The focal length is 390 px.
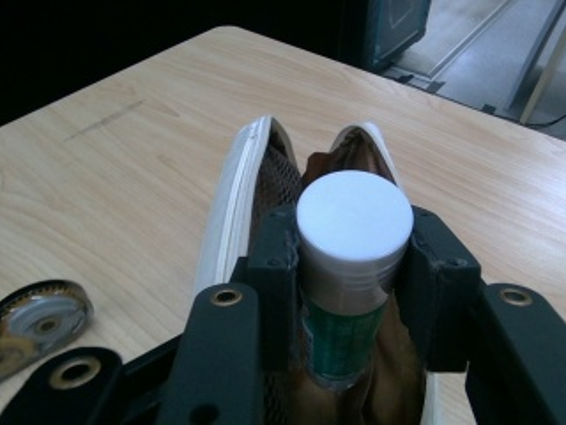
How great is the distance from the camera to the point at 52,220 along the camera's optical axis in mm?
314

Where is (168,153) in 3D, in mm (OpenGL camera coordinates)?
(-104, 55, -363)

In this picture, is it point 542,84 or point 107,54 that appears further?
point 542,84

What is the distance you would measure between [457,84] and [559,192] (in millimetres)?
1540

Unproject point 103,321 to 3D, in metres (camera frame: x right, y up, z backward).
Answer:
(-0.113, -0.069, -0.253)

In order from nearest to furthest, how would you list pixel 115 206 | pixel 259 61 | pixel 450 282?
pixel 450 282, pixel 115 206, pixel 259 61

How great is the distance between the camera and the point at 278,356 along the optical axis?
0.079 m

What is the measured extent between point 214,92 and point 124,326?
0.898ft

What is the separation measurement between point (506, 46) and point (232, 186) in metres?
2.194

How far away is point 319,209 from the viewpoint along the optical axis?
0.291 feet

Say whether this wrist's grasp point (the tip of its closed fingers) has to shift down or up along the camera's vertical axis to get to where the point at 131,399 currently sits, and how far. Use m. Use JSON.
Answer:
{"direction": "down", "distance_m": 0.024}

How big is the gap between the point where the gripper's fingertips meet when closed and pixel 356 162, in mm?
123

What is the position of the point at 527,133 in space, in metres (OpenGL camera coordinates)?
(0.242, 0.078, -0.359)

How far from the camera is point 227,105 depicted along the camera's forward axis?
0.414m

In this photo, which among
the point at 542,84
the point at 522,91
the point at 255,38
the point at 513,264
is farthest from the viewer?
the point at 522,91

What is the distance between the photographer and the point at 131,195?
12.95 inches

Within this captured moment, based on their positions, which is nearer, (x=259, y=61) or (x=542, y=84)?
(x=259, y=61)

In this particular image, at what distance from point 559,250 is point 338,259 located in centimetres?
27.0

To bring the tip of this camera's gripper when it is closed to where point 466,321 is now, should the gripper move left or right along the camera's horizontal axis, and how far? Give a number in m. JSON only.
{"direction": "right", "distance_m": 0.017}

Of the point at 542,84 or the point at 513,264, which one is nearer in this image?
the point at 513,264

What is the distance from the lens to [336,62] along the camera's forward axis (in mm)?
467

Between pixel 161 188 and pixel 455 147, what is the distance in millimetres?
268

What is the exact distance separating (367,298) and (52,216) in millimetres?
304

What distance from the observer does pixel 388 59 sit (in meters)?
1.670

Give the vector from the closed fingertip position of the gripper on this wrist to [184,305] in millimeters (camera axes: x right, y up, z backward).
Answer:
(-82, -54, -146)

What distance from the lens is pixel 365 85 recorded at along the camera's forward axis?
43.0 centimetres

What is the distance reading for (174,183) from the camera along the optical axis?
336 mm
